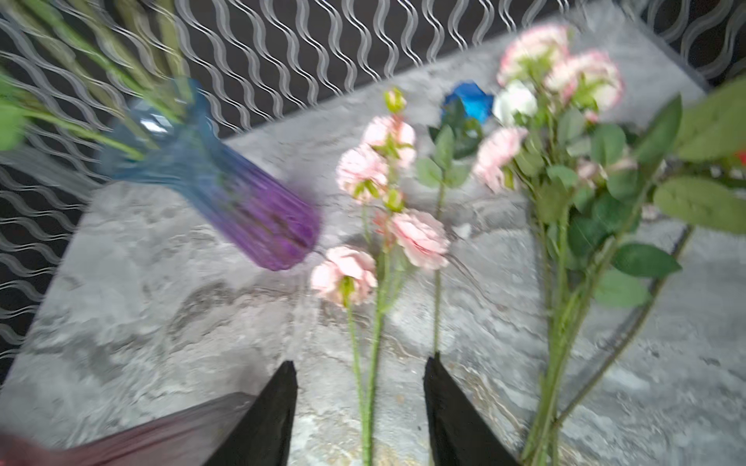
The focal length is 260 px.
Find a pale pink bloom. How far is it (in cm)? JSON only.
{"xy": [418, 232], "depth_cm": 28.6}
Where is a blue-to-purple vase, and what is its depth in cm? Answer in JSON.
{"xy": [257, 212], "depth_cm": 30.3}
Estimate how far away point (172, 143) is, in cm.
20.3
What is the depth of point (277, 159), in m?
0.501
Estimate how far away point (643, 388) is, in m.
0.221
